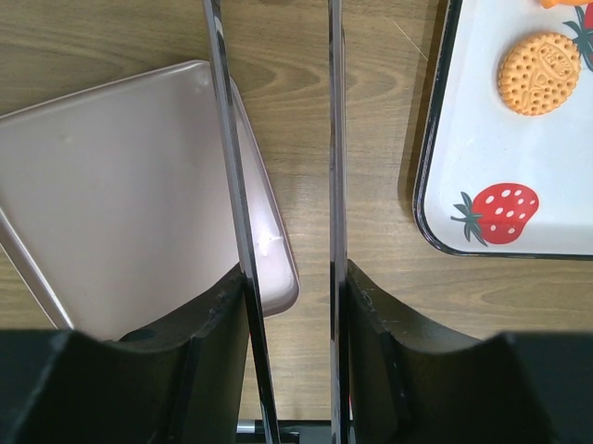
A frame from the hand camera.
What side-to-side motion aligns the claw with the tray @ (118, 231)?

Left 12.7 cm.

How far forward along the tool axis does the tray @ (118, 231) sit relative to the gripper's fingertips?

7.9 cm.

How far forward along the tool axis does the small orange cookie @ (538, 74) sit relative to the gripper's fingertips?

12.9 cm.

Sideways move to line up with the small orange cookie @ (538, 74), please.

Right 14.9 cm.

